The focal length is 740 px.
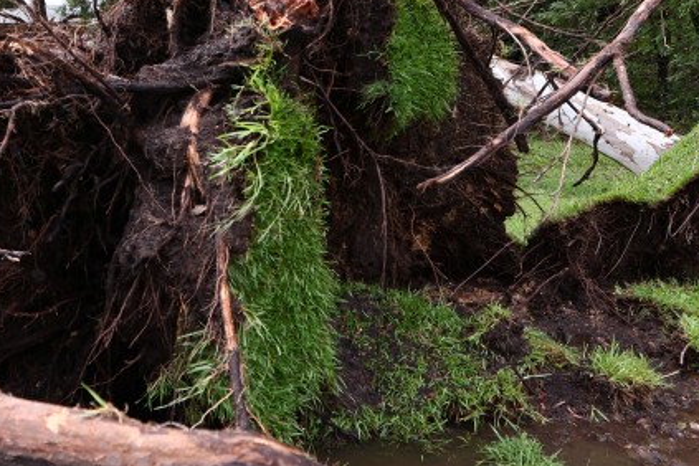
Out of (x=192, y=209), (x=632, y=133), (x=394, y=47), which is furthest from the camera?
(x=632, y=133)

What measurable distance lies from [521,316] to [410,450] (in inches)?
58.9

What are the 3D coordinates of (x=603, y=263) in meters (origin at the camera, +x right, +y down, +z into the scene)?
(1.69, 0.17, 5.99)

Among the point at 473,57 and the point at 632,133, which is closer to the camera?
the point at 473,57

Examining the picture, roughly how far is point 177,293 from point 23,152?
35.0 inches

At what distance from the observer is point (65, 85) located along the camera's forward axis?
2.94 metres

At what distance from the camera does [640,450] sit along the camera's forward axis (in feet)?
13.7

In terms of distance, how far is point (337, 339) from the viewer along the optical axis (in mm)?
4037

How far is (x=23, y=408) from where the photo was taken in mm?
1601

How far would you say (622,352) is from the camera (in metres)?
5.04

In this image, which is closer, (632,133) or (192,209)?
(192,209)

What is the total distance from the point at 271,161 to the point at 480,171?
6.80 ft

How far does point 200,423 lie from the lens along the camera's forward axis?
267 cm

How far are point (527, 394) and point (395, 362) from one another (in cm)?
77

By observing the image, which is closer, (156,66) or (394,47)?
(156,66)

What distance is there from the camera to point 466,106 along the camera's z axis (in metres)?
4.65

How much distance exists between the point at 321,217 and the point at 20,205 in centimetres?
135

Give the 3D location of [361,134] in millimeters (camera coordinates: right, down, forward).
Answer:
(36, -543, 4146)

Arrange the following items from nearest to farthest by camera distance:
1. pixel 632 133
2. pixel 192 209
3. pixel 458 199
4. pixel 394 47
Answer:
1. pixel 192 209
2. pixel 394 47
3. pixel 458 199
4. pixel 632 133

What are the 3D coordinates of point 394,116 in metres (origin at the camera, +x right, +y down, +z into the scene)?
(0.20, -0.62, 4.02)

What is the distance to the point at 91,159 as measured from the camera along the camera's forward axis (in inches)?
128

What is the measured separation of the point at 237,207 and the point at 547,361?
2476mm

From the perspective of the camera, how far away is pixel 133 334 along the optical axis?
10.6ft
